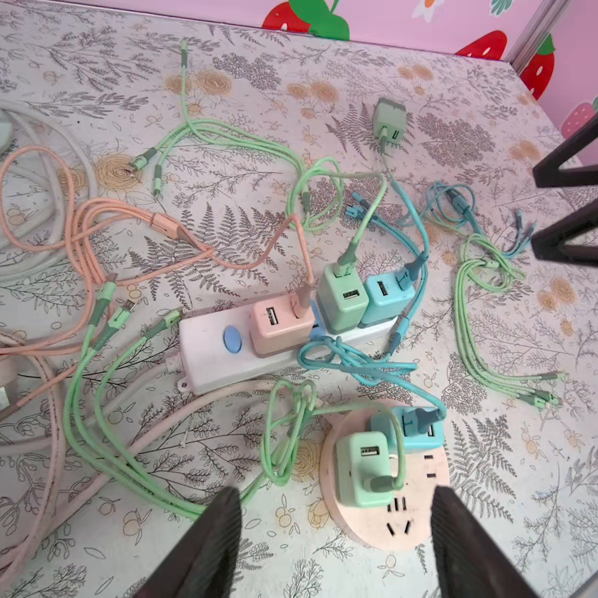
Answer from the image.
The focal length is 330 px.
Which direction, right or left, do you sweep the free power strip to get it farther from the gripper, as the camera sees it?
left

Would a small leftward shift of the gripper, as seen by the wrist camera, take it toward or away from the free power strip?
toward

